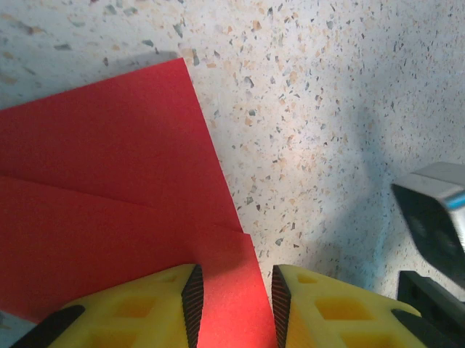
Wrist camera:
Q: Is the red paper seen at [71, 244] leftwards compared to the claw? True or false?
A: True
